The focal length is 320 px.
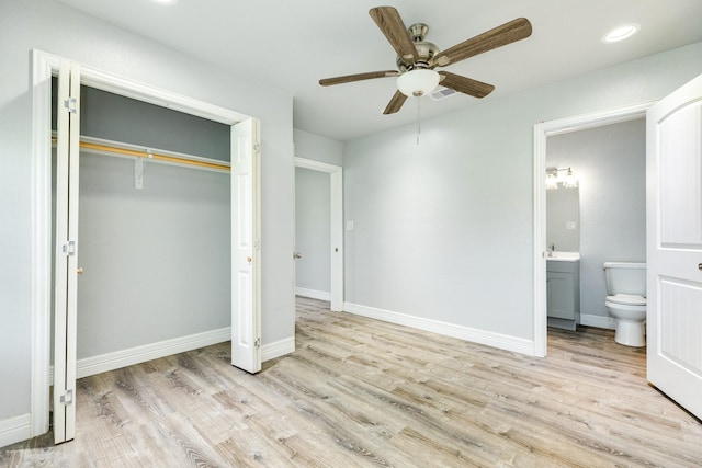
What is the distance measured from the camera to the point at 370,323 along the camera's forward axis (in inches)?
169

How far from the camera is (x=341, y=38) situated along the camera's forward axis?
7.66 feet

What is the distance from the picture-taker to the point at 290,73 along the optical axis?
2848 mm

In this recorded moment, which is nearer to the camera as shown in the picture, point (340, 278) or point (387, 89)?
point (387, 89)

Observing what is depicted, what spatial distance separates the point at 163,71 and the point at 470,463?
3231 mm

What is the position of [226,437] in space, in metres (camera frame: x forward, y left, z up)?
(1.89, 0.73, -1.19)

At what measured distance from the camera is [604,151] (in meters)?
4.09

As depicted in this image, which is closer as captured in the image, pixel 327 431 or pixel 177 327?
pixel 327 431

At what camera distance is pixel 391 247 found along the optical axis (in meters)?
4.37

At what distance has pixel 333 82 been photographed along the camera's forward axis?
7.09ft

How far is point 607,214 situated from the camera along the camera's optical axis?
4.08 m

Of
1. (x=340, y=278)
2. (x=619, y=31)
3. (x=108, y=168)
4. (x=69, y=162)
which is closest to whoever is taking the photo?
(x=69, y=162)

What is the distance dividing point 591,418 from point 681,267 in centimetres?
118

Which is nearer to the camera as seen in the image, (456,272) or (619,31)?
(619,31)

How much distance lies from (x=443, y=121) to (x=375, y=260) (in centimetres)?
200

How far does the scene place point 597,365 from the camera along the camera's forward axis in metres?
2.91

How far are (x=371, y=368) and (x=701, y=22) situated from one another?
3450 millimetres

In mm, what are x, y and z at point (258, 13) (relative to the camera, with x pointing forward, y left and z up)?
(2076, 597, 1419)

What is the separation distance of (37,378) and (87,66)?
6.35 feet

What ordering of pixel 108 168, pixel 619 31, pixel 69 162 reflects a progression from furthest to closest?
pixel 108 168 → pixel 619 31 → pixel 69 162

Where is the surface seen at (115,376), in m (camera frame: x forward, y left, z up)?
(2.68, 1.96, -1.19)

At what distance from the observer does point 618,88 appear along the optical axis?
2.71 m

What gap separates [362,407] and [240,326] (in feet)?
4.20
